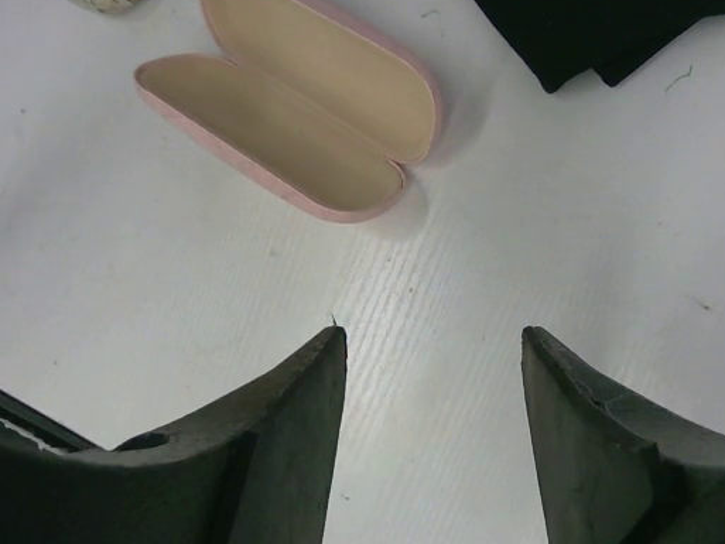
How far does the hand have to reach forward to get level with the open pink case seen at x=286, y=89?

7.9 inches

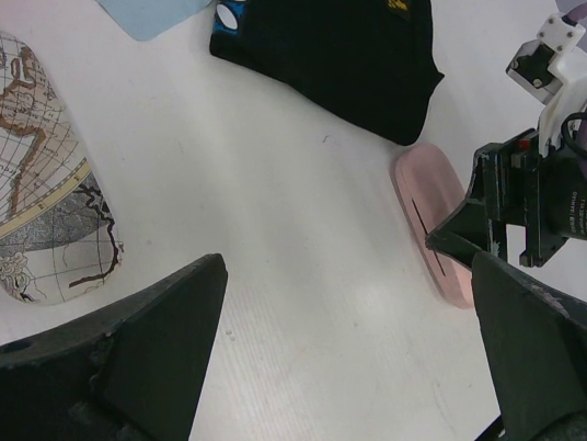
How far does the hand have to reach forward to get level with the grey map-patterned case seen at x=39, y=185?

2.8 inches

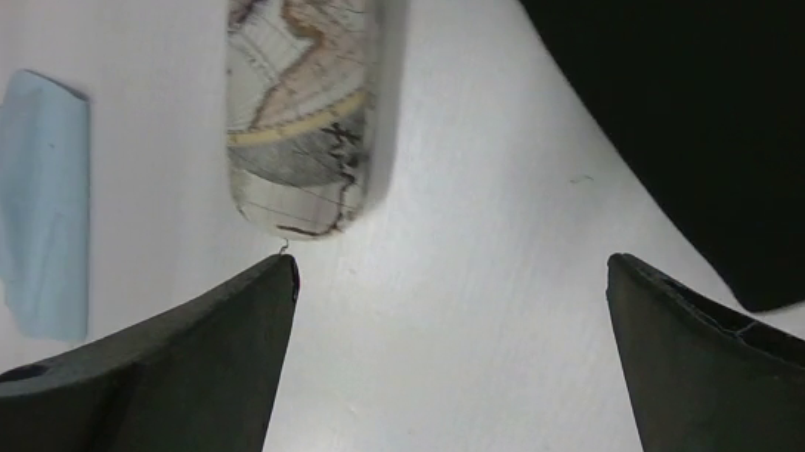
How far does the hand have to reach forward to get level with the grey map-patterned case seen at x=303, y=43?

4.3 inches

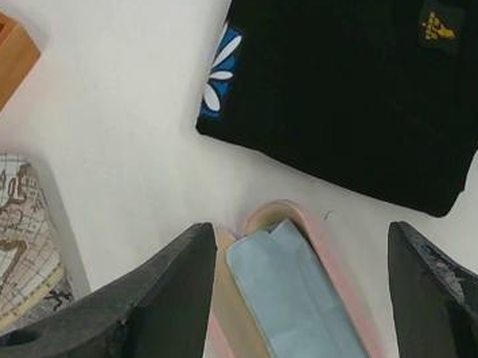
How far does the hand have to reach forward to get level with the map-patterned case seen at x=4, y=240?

3.6 inches

